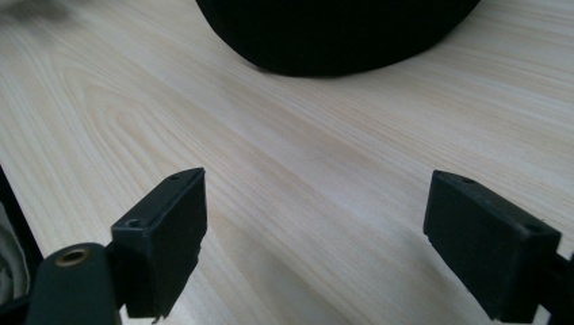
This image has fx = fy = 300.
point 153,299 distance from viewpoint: 7 centimetres
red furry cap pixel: not visible
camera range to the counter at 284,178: 14 centimetres
